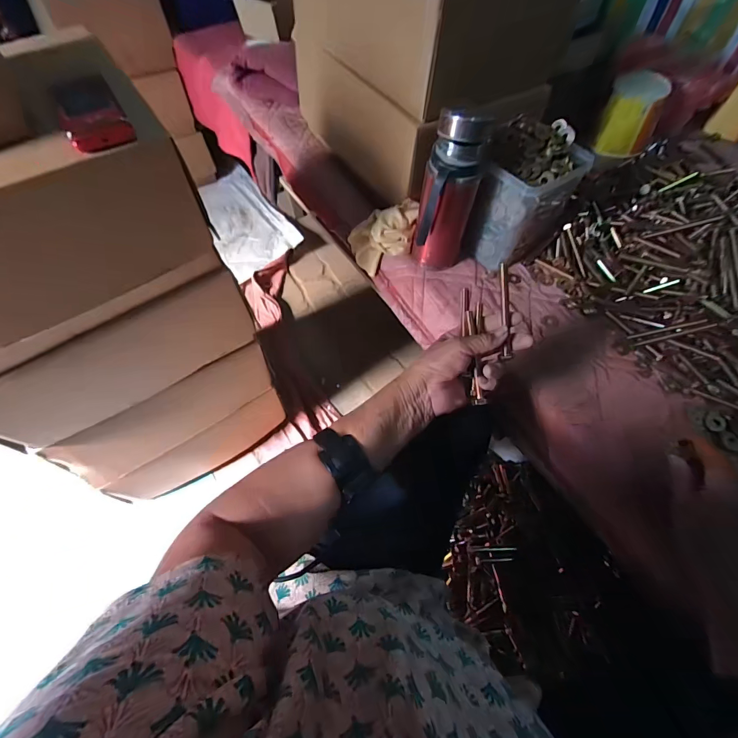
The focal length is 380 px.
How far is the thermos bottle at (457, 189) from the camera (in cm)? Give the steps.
Endpoints: (469, 109), (429, 268)
Real size ≈ 24.3 cm
Size in the image = √((469 − 429)² + (268 − 109)²) = 164 px
Distance from the camera = focal length × real size ÷ size in the image = 380 × 24.3 ÷ 164 = 56.3 cm
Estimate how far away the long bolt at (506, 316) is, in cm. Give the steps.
Endpoints: (504, 263), (507, 358)
Real size ≈ 10.2 cm
Size in the image = √((507 − 504)² + (358 − 263)²) = 95 px
Distance from the camera = focal length × real size ÷ size in the image = 380 × 10.2 ÷ 95 = 40.8 cm
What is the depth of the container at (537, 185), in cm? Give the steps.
Endpoints: (563, 119), (474, 259)
Real size ≈ 27.4 cm
Size in the image = √((563 − 474)² + (259 − 119)²) = 166 px
Distance from the camera = focal length × real size ÷ size in the image = 380 × 27.4 ÷ 166 = 62.7 cm
